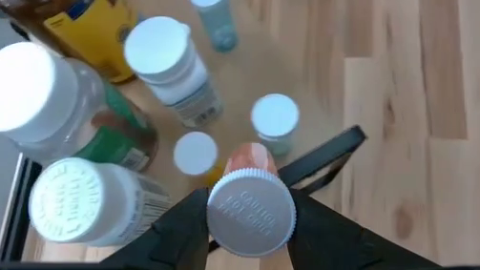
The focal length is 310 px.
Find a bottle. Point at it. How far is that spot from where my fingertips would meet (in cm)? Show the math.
Where the fingertips would meet: pixel (252, 203), depth: about 11.0 cm
Bottle: pixel (44, 102), depth: about 14.8 cm
Forward = object depth - fingertip depth = 14.8 - 11.0 = 3.8 cm
Right of the fingertips: about -9.6 cm
Down from the fingertips: about -4.2 cm
Straight-line distance = sqrt(forward^2 + right^2 + down^2) = sqrt(3.8^2 + (-9.6)^2 + (-4.2)^2) = 11.1 cm
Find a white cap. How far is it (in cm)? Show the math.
Location: (25, 89)
Opposite edges: (0, 132), (48, 52)
Span in the image = sqrt((48 - 0)^2 + (132 - 52)^2) = 93 px
True span: about 4.5 cm
Depth = focal length * true span / span in the image = 310 * 4.5 / 93 = 15.0 cm
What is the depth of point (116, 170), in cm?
18.2
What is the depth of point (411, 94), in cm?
36.4
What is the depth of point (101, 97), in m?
0.181
